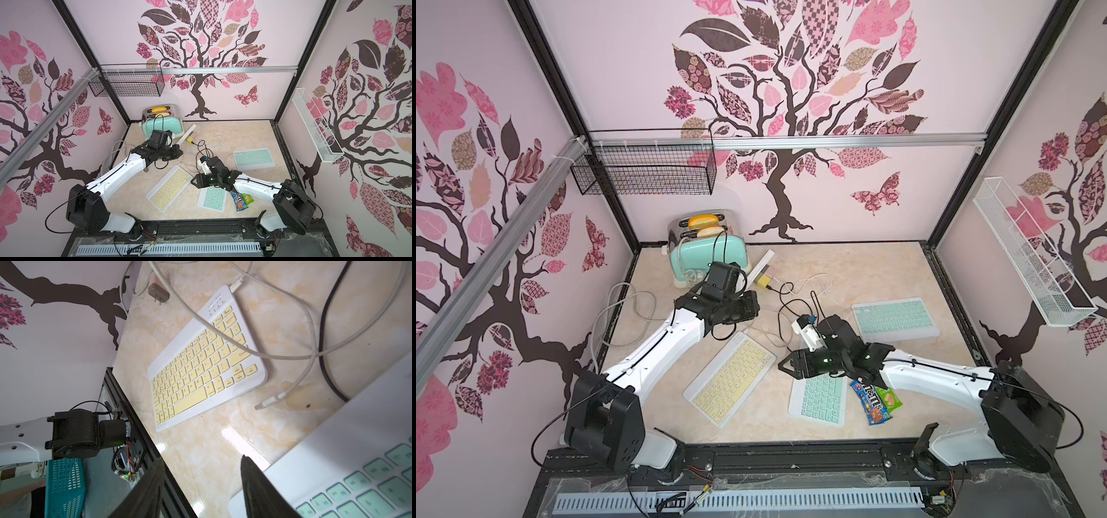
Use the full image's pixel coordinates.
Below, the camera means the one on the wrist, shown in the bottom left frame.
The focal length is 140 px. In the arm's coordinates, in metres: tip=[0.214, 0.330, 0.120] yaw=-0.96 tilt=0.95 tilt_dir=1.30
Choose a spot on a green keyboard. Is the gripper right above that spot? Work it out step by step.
Green keyboard: pixel (334, 461)
Spot straight below the gripper: (260, 445)
Error right in the image ~ 0.065 m
Error up in the image ~ -0.004 m
Image right, in the arm's axes = (cos(yaw), sin(yaw)) = (cos(-0.96), sin(-0.96)) = (0.574, -0.819)
Image up, in the arm's axes = (-sin(yaw), cos(yaw)) = (0.819, 0.574)
Move = error right * image right + error up * image up = 0.065 * (0.574, -0.819) + (-0.004) * (0.819, 0.574) = (0.034, -0.056) m
New position = tip + move = (0.214, 0.330) + (0.034, -0.056) = (0.248, 0.274) m
Length of the move = sqrt(0.034**2 + (-0.056)**2) = 0.066 m
Lined up (within 0.02 m)? 0.066 >= 0.02, so no
